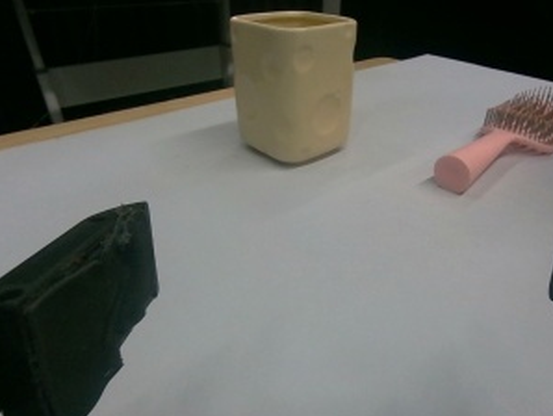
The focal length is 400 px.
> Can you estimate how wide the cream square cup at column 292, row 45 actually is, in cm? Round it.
10
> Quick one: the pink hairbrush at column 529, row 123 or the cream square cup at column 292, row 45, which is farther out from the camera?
pink hairbrush
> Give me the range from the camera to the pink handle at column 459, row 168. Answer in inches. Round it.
12
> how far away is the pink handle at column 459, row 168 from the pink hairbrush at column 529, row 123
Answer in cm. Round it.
13
